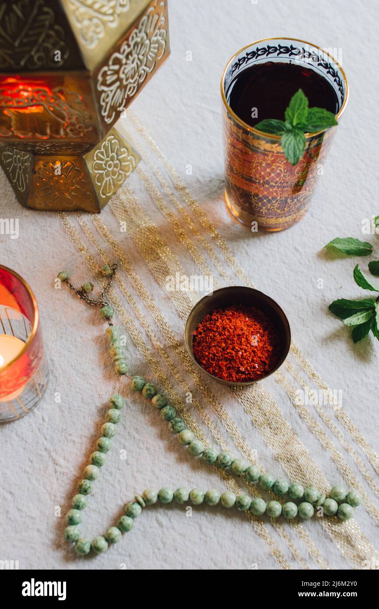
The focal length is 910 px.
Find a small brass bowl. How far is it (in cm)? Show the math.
Pixel: (245, 300)
Endpoints: (188, 316), (290, 329)
Apparent size = √((290 − 188)² + (329 − 316)²) = 103 px
Actual size ≈ 6.2 cm
Depth = focal length × actual size / apparent size = 910 × 6.2 / 103 = 54.8 cm
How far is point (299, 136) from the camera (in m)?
0.507
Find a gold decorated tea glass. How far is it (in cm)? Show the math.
Pixel: (264, 153)
Endpoints: (261, 229), (288, 40)
Apparent size = √((288 − 261)² + (229 − 40)²) = 191 px
Actual size ≈ 11.7 cm
Depth = focal length × actual size / apparent size = 910 × 11.7 / 191 = 55.7 cm
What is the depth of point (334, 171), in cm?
61.3
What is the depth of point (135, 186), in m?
0.612
